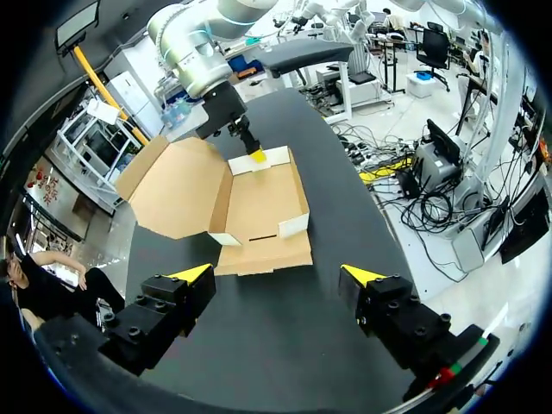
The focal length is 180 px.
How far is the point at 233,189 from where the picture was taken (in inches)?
15.17

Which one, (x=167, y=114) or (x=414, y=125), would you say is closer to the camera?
(x=414, y=125)

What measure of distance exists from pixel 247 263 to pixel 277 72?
1.327m

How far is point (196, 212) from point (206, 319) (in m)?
0.197

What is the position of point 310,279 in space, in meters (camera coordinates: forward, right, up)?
(0.255, 0.049, -0.118)

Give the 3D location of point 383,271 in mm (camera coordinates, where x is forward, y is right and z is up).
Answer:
(224, 158, -103)

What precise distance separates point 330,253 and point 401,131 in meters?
1.637

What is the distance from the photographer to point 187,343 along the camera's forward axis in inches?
9.46

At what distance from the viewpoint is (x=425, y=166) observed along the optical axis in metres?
0.781

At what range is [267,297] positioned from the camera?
25.8 centimetres

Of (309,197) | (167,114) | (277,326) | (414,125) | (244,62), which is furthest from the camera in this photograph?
(244,62)

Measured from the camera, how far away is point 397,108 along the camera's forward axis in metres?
1.478

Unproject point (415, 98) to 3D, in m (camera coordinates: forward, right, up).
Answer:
(1.494, 1.710, 1.284)

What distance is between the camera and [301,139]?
17.03 inches

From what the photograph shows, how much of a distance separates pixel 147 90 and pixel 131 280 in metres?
4.769

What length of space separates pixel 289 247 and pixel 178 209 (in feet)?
0.592

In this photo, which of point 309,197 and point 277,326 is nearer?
point 277,326

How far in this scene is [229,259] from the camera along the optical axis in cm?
26.7

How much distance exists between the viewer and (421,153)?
2.617ft

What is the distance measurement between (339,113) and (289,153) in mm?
1543

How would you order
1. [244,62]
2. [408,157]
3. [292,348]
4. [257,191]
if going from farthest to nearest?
1. [244,62]
2. [408,157]
3. [257,191]
4. [292,348]

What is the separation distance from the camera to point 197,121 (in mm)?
2856

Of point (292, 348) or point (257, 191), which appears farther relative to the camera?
point (257, 191)
